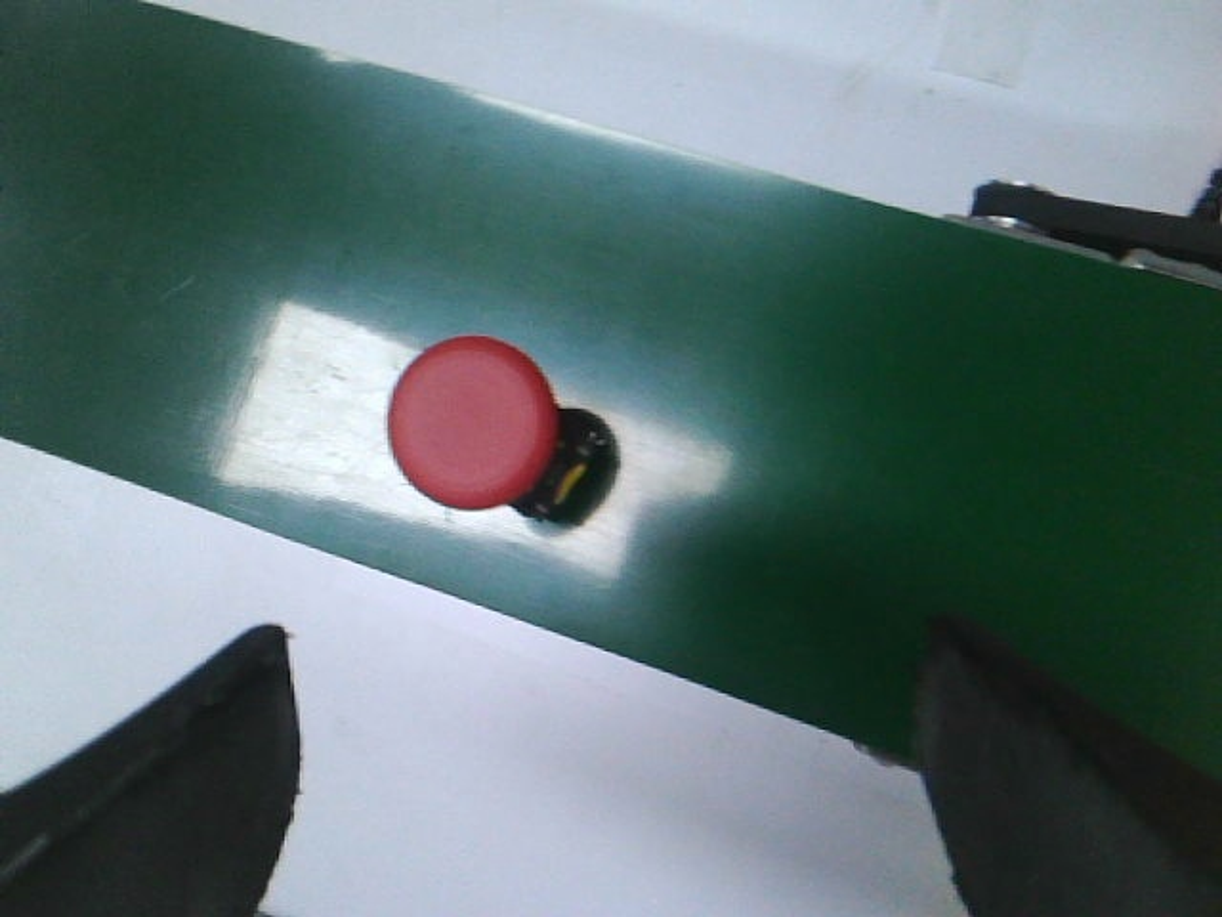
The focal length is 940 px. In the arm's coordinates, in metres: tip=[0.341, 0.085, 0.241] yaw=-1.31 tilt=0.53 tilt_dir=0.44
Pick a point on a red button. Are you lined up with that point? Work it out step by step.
Red button: pixel (472, 405)
Going straight down, the gripper lands at: (680, 633)
Gap right in the picture ≈ -0.024 m
Gap up in the picture ≈ 0.041 m
Picture right, in the arm's axes = (cos(yaw), sin(yaw)) = (cos(-1.31), sin(-1.31)) = (0.258, -0.966)
Picture up, in the arm's axes = (-sin(yaw), cos(yaw)) = (0.966, 0.258)
Move = gap right × picture right + gap up × picture up = -0.024 × (0.258, -0.966) + 0.041 × (0.966, 0.258) = (0.033, 0.034) m
Target = tip + move = (0.341, 0.085) + (0.033, 0.034) = (0.374, 0.119) m
Distance to move = √(0.033² + 0.034²) = 0.047 m
Lined up (within 0.02 m)? 0.047 ≥ 0.02, so no
